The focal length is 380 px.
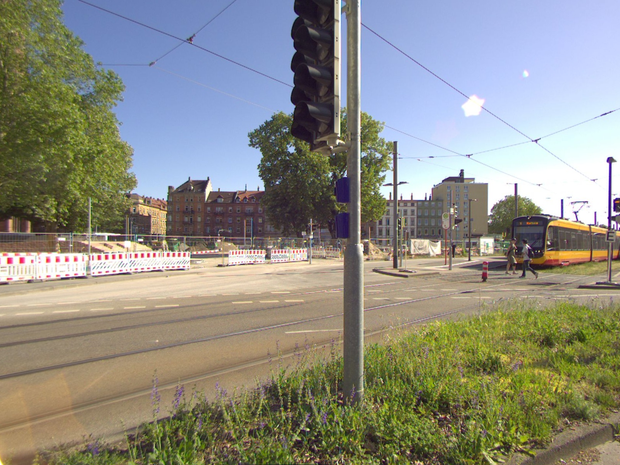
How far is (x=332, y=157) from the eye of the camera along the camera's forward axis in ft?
178

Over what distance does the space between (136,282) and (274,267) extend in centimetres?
941

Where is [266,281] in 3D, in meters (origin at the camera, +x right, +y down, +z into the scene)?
(-1.60, 1.75, 13.94)

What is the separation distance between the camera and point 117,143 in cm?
3386

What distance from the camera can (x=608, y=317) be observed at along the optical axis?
6167mm

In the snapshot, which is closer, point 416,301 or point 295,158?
point 416,301

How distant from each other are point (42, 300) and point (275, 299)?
19.5 feet

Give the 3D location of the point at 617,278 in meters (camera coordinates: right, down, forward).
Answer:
(12.85, 1.85, 16.37)

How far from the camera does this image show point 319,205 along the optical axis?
52.9 meters

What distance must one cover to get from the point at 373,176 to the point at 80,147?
39.3 metres

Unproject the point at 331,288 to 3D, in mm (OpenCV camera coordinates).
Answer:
(666, 1707, 12009)

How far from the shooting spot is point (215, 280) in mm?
14563

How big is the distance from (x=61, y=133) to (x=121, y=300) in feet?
64.2

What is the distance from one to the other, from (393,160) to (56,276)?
60.2 feet

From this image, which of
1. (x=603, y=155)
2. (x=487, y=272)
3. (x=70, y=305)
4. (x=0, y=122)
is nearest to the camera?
(x=70, y=305)

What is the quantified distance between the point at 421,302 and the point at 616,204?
1355 cm

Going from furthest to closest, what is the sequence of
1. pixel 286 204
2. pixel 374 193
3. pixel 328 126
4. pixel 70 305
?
pixel 374 193 > pixel 286 204 > pixel 70 305 > pixel 328 126

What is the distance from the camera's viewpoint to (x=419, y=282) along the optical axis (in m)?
14.4

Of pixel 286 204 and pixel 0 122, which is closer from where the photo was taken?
pixel 0 122

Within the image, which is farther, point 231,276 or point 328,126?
point 231,276

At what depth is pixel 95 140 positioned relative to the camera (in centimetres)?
2705

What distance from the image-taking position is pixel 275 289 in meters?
11.7

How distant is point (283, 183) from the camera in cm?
5084
